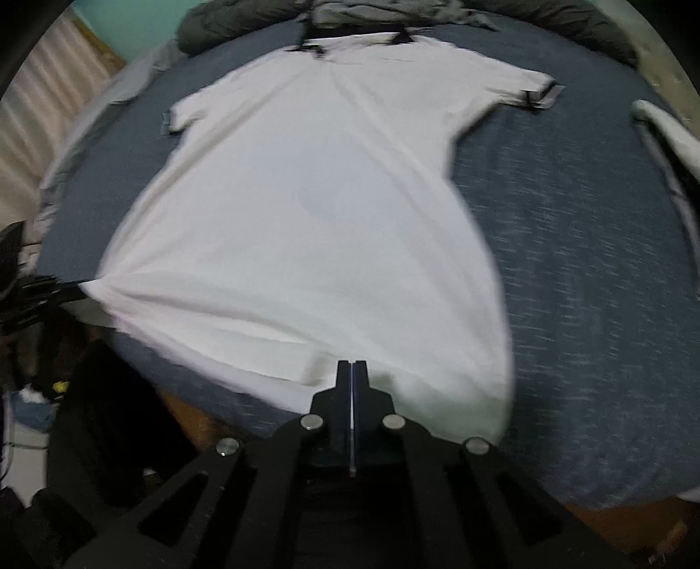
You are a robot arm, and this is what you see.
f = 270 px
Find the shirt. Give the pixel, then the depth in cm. <314, 211>, 20.9 cm
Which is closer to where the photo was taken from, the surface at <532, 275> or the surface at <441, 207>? surface at <532, 275>
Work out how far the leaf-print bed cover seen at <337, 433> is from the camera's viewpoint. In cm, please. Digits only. no leaf-print bed cover in view
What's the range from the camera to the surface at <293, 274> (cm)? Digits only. 19.1
